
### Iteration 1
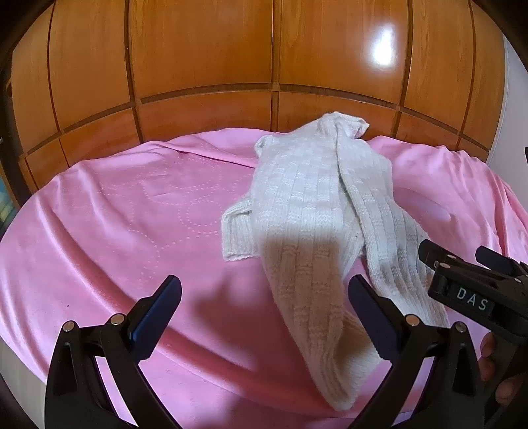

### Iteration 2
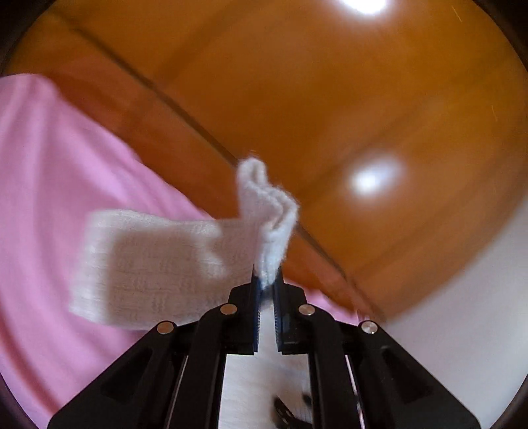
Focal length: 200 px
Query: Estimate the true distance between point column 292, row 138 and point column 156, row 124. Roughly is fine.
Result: 28 centimeters.
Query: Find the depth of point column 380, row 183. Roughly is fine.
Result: 40 centimeters.
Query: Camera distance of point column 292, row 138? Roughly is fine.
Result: 37 centimeters.
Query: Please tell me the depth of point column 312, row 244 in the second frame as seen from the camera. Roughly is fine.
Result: 53 centimeters.
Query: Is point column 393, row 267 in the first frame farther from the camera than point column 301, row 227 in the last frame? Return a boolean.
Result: False
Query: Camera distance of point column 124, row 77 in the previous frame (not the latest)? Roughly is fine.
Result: 34 centimeters.
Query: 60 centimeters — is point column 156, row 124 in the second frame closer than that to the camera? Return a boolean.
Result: True
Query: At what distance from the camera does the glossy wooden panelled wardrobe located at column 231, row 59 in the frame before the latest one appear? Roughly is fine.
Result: 36 centimeters.
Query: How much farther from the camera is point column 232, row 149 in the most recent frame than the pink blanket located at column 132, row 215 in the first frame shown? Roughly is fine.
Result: 13 centimeters.
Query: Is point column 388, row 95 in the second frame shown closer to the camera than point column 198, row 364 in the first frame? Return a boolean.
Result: False
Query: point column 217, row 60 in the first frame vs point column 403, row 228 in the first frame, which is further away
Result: Point column 217, row 60 in the first frame.
